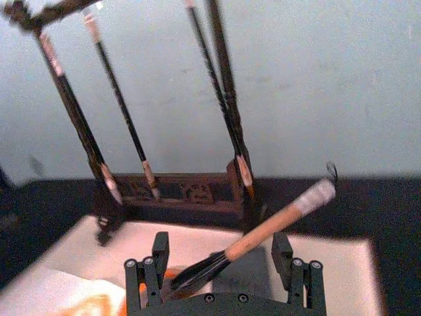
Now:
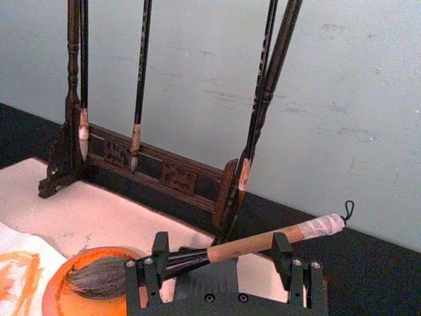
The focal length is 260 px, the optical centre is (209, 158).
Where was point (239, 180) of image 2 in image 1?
[241, 177]
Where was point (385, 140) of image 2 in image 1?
[388, 76]
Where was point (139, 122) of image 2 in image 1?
[144, 159]
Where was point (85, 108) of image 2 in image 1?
[103, 164]
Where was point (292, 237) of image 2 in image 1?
[290, 217]
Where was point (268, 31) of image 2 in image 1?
[201, 43]
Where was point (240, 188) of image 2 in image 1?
[246, 184]
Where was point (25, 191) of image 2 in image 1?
[89, 245]
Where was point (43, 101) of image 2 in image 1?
[84, 165]
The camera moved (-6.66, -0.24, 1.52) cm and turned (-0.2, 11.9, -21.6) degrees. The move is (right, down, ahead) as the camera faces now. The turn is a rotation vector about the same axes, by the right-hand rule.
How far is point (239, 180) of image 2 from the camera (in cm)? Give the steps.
Same point in image 1: (241, 177)
Lens distortion: small
With the camera's turn undone = (241, 177) rotated by (0.2, -11.9, 21.6) degrees = (179, 176)
Disparity in x = 179 - 239 = -60 px
Pixels from centre = 179 - 209 = -30 px
Depth = (focal length · move right - pixels from centre · move ahead) / disparity = (260 · (-6.66) - (-30) · 1.52) / (-60) = (-1731.6 - (-45.6)) / (-60) = -1686 / (-60) = 28.1 cm
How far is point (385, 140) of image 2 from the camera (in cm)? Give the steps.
Same point in image 1: (388, 76)
Lens distortion: small
With the camera's turn undone = (388, 76) rotated by (0.2, -11.9, 21.6) degrees = (333, 139)
Disparity in x = 333 - 385 = -52 px
Pixels from centre = 333 - 209 = 124 px
Depth = (focal length · move right - pixels from centre · move ahead) / disparity = (260 · (-6.66) - 124 · 1.52) / (-52) = (-1731.6 - 188.48) / (-52) = -1920.08 / (-52) = 36.9 cm
